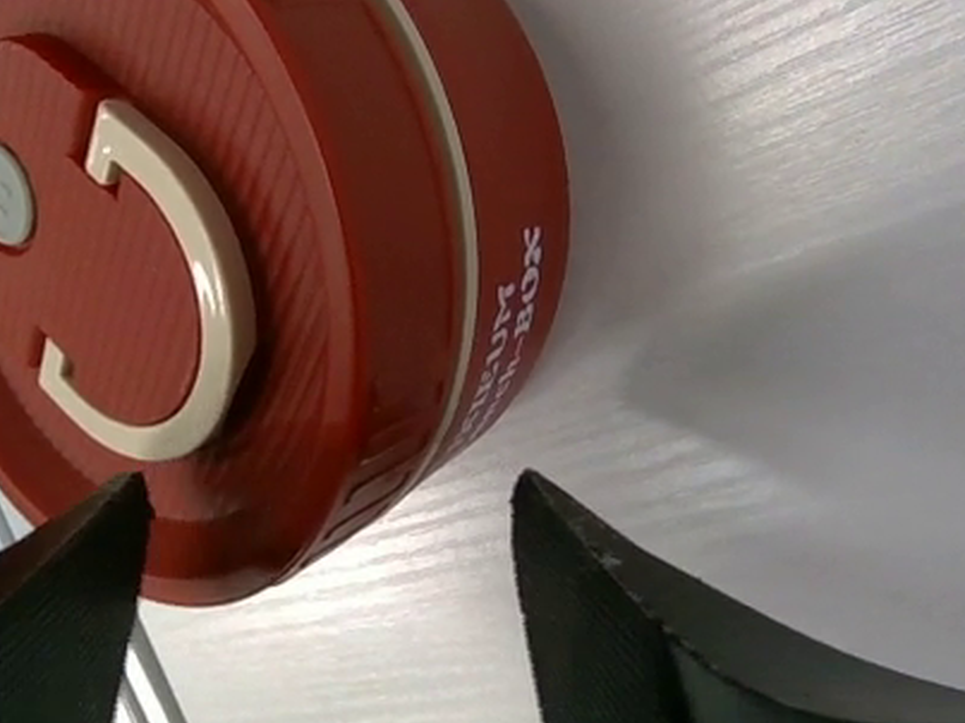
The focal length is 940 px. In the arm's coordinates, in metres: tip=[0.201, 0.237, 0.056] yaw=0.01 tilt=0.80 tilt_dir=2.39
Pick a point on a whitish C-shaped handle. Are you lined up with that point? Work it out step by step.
Whitish C-shaped handle: pixel (132, 147)
Going straight down, the gripper lands at: (323, 491)
Gap right in the image ≈ -0.020 m
Gap up in the image ≈ 0.054 m
Image right, in the arm's axes = (cos(yaw), sin(yaw)) = (cos(0.01), sin(0.01)) = (1.000, 0.010)
Image up, in the arm's axes = (-sin(yaw), cos(yaw)) = (-0.010, 1.000)
Move = gap right × image right + gap up × image up = -0.020 × (1.000, 0.010) + 0.054 × (-0.010, 1.000) = (-0.021, 0.054) m
Goal = tip + move = (0.201, 0.237) + (-0.021, 0.054) = (0.180, 0.291) m
Distance to move = √((-0.021)² + 0.054²) = 0.058 m
Lined up (within 0.02 m)? 0.058 ≥ 0.02, so no
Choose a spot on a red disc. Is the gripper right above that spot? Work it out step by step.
Red disc: pixel (233, 8)
Going straight down, the gripper lands at: (323, 491)
Gap right in the image ≈ 0.000 m
Gap up in the image ≈ 0.072 m
Image right, in the arm's axes = (cos(yaw), sin(yaw)) = (cos(0.01), sin(0.01)) = (1.000, 0.010)
Image up, in the arm's axes = (-sin(yaw), cos(yaw)) = (-0.010, 1.000)
Move = gap right × image right + gap up × image up = 0.000 × (1.000, 0.010) + 0.072 × (-0.010, 1.000) = (-0.001, 0.072) m
Goal = tip + move = (0.201, 0.237) + (-0.001, 0.072) = (0.200, 0.309) m
Distance to move = √((-0.001)² + 0.072²) = 0.072 m
Lined up (within 0.02 m)? 0.072 ≥ 0.02, so no
